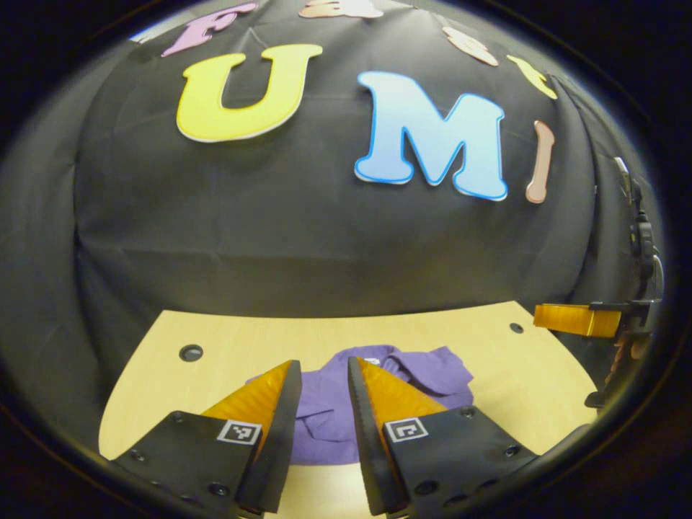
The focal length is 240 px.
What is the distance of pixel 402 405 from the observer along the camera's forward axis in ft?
0.278

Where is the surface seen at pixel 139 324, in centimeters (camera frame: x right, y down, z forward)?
(-77.9, 28.3, 57.9)

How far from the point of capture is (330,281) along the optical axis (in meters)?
0.561

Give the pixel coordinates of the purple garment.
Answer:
(416, 375)

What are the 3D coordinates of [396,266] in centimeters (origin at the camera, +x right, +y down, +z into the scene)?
(12.5, 1.9, 56.2)

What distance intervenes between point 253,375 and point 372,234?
1.425 ft

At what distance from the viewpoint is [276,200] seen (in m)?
0.484

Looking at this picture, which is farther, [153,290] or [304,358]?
[153,290]

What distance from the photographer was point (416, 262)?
56.7 centimetres

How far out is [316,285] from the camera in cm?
56.1

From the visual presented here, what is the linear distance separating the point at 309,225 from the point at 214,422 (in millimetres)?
478

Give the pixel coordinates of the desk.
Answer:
[538,382]

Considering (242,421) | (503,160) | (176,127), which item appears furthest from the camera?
(503,160)

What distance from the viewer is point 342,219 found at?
50.1 cm

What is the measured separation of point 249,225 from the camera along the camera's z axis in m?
0.497

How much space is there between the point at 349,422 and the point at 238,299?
440 mm

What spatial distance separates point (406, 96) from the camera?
39.8 cm

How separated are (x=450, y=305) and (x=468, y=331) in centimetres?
12.1
